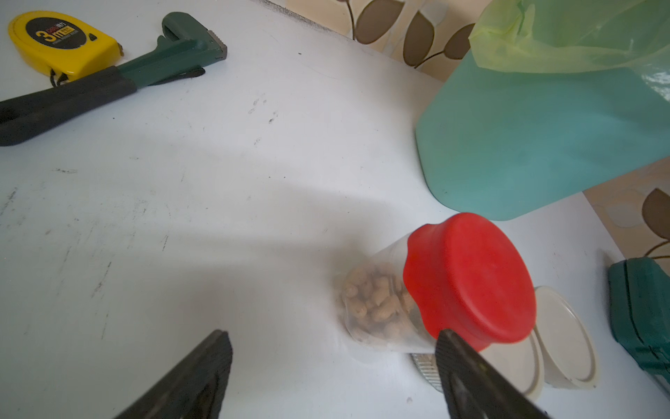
claw tip to the red lid distance:
7.0 cm
